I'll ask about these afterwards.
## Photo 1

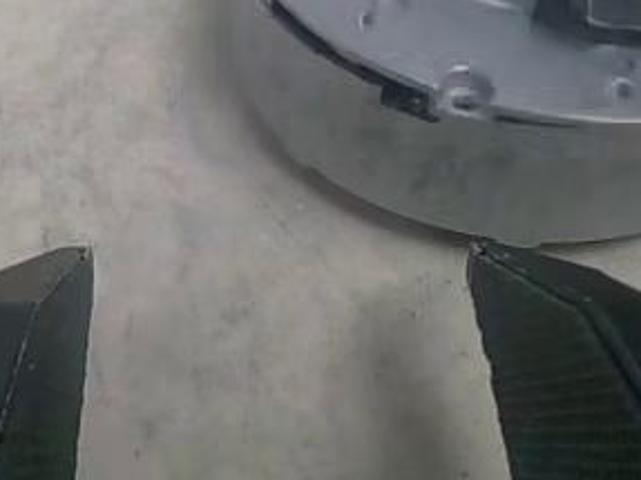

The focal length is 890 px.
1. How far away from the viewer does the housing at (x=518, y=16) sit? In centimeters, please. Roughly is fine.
12 cm
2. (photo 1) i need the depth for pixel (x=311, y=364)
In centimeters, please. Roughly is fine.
12 cm
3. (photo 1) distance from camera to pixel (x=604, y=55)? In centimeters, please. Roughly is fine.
11 cm
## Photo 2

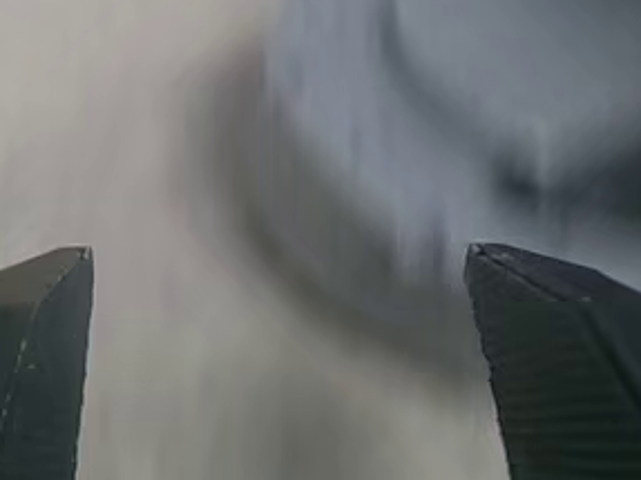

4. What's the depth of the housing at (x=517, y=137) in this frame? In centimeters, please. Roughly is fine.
13 cm
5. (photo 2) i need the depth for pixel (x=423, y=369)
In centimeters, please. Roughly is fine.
13 cm
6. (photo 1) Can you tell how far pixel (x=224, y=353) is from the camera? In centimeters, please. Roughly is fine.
12 cm
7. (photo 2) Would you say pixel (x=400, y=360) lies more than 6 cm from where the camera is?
Yes
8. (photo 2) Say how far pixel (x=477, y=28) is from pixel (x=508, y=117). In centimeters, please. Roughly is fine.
2 cm
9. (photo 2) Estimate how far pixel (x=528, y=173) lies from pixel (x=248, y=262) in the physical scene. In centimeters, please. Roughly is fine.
4 cm
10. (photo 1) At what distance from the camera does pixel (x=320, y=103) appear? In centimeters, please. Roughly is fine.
12 cm
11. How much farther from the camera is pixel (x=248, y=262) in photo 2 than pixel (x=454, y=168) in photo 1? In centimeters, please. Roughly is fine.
3 cm
